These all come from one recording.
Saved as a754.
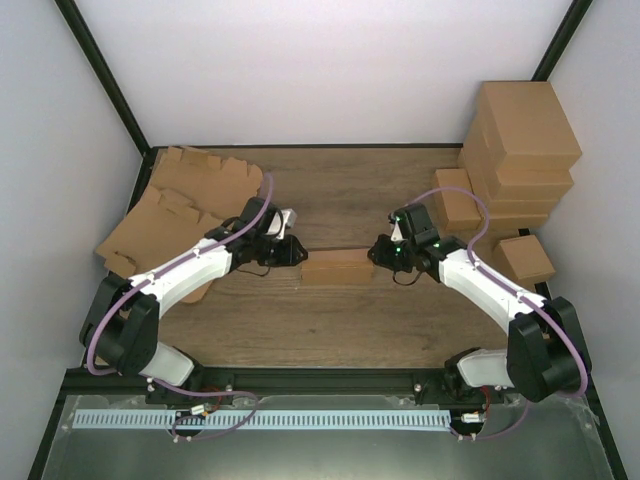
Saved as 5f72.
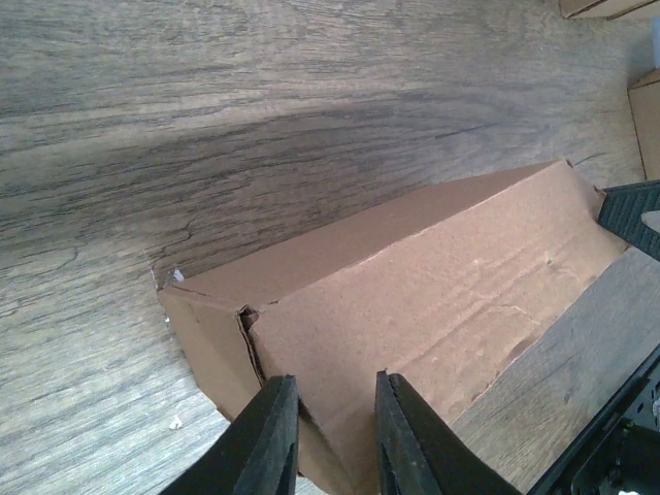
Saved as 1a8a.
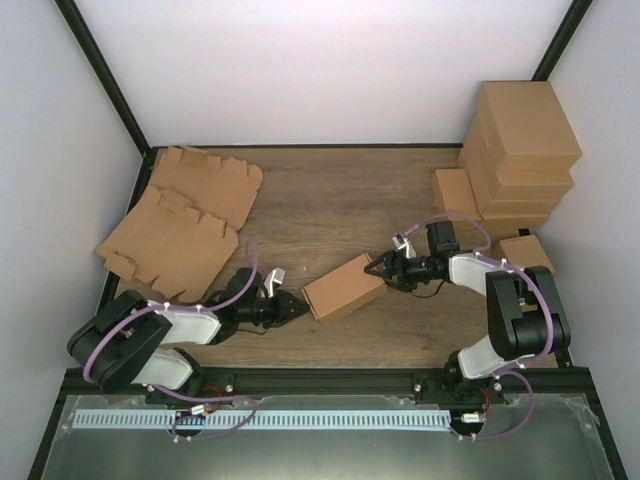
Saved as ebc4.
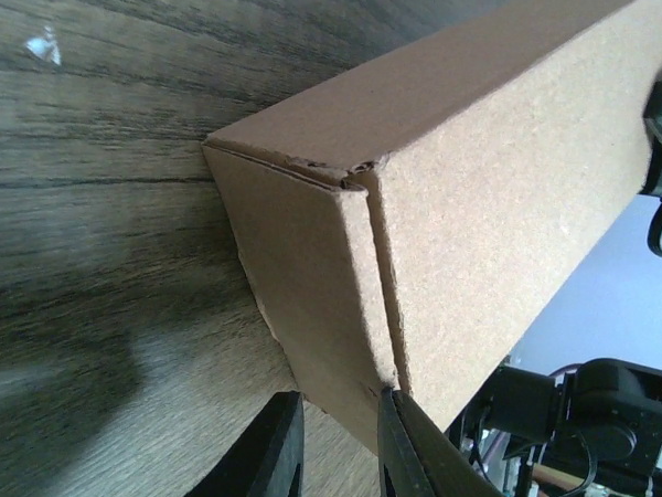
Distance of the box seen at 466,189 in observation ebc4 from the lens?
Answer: The range from the camera to the box seen at 466,189 in observation ebc4 is 8.7 cm.
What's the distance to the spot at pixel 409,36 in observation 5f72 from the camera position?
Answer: The spot at pixel 409,36 in observation 5f72 is at a depth of 26.1 cm.
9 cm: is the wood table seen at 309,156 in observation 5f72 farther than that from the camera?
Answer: yes
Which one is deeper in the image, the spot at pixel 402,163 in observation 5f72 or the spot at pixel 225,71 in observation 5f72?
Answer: In terms of distance to the camera, between the spot at pixel 225,71 in observation 5f72 and the spot at pixel 402,163 in observation 5f72 the larger belongs to the spot at pixel 402,163 in observation 5f72.
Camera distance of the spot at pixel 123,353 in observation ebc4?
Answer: Measured from the camera, the spot at pixel 123,353 in observation ebc4 is 9.0 cm away.
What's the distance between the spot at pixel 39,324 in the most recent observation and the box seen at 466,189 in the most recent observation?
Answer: The real-world distance between the spot at pixel 39,324 in the most recent observation and the box seen at 466,189 in the most recent observation is approximately 8.3 cm.
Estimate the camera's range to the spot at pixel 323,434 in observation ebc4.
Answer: Judging by eye, the spot at pixel 323,434 in observation ebc4 is 17.0 cm from the camera.
